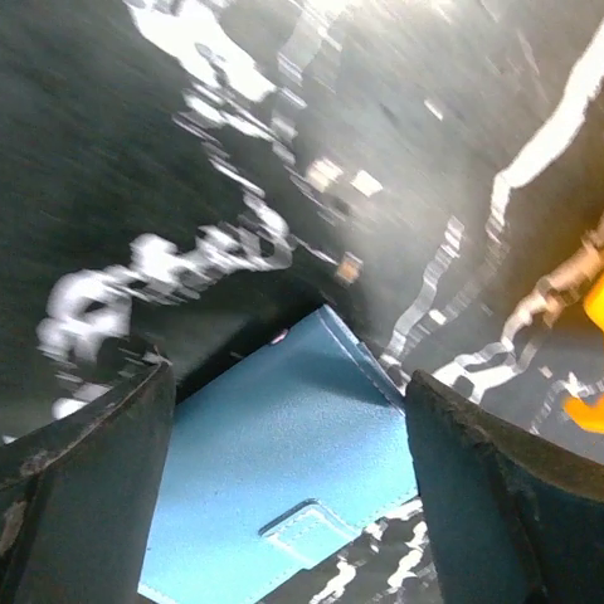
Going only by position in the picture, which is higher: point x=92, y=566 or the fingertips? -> The fingertips
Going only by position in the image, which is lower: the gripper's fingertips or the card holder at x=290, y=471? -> The card holder at x=290, y=471
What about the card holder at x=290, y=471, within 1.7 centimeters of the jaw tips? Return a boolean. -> False
